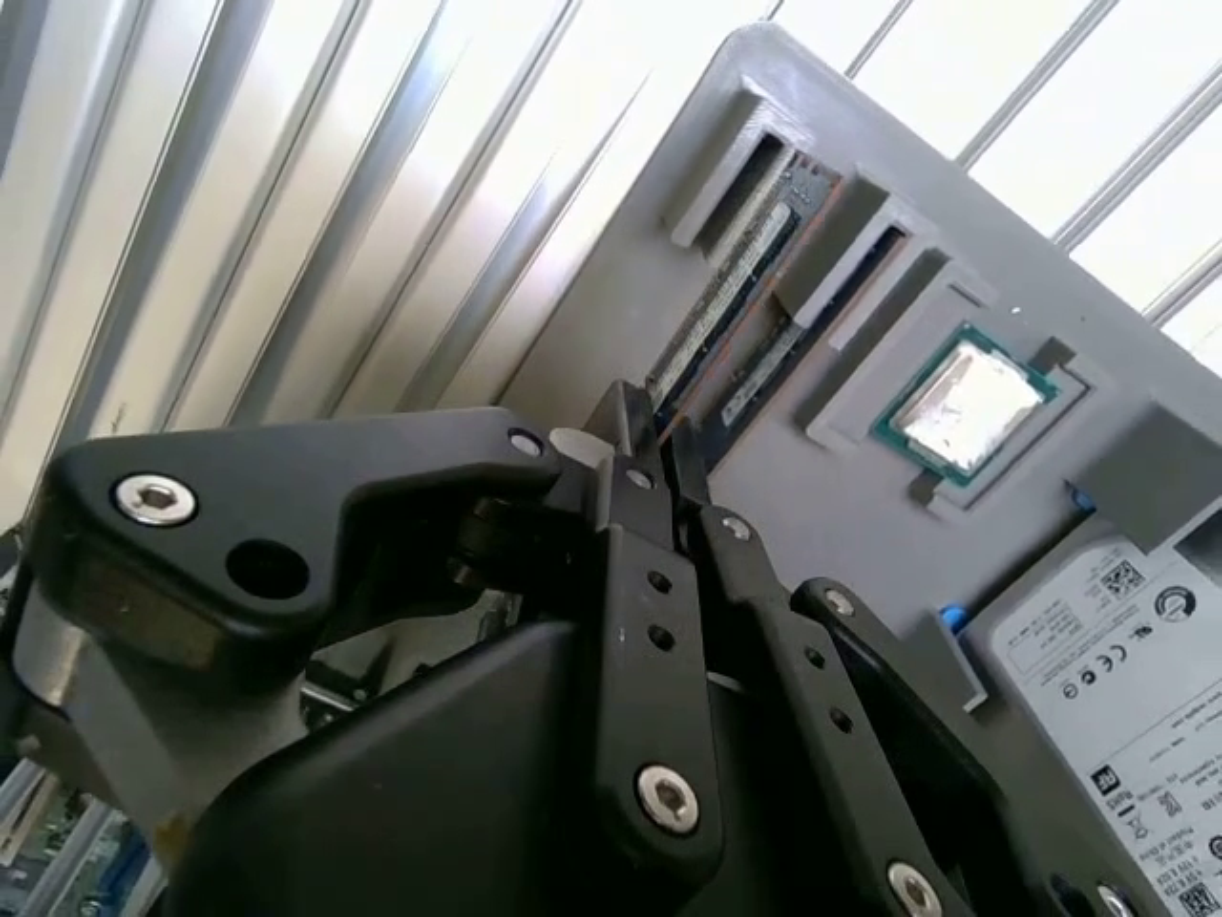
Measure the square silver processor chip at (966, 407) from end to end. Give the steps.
Physical size ≈ 3.2 cm
Endpoints: (926, 452), (1010, 361)
Apparent size = √((1010 - 926)² + (452 - 361)²) = 124 px
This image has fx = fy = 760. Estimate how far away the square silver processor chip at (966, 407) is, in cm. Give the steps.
Depth = focal length · physical size / apparent size = 760 · 3.2 / 124 = 19.6 cm
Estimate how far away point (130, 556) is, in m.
0.060
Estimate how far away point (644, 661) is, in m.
0.077
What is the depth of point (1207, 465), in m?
0.196
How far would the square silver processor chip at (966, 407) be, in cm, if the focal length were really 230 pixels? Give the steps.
Depth = focal length · physical size / apparent size = 230 · 3.2 / 124 = 5.9 cm
